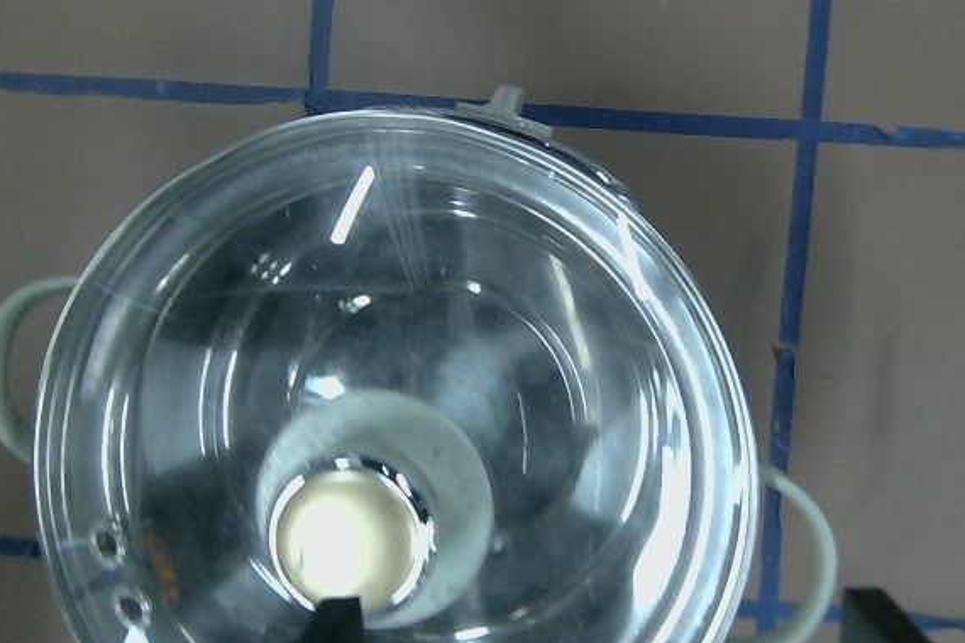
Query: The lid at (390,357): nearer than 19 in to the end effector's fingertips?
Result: Yep
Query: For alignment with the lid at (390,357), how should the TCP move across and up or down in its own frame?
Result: 3.1 in left, 0.8 in up
